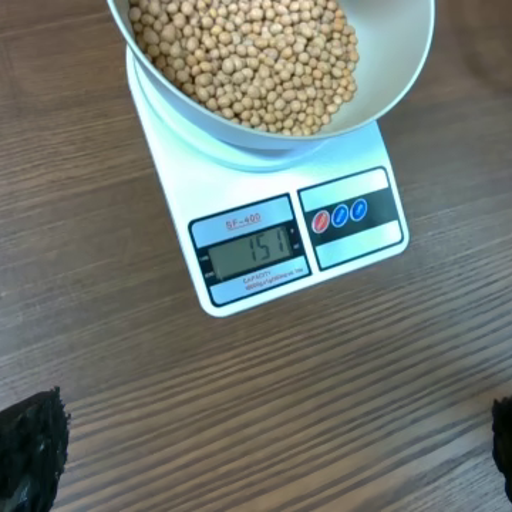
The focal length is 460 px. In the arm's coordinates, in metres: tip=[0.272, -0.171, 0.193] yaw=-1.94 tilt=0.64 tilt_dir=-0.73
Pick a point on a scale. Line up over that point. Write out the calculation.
Scale: at (297, 243)
Where the gripper would land: (206, 352)
Error right in the image ≈ 0.055 m
Error up in the image ≈ 0.069 m
Image right, in the arm's axes = (cos(yaw), sin(yaw)) = (cos(-1.94), sin(-1.94)) = (-0.361, -0.933)
Image up, in the arm's axes = (-sin(yaw), cos(yaw)) = (0.933, -0.361)
Move = error right × image right + error up × image up = 0.055 × (-0.361, -0.933) + 0.069 × (0.933, -0.361) = (0.045, -0.076) m
Goal = tip + move = (0.272, -0.171) + (0.045, -0.076) = (0.317, -0.247) m
Distance to move = √(0.045² + (-0.076)²) = 0.088 m
Lined up already (within 0.02 m)? 0.088 ≥ 0.02, so no
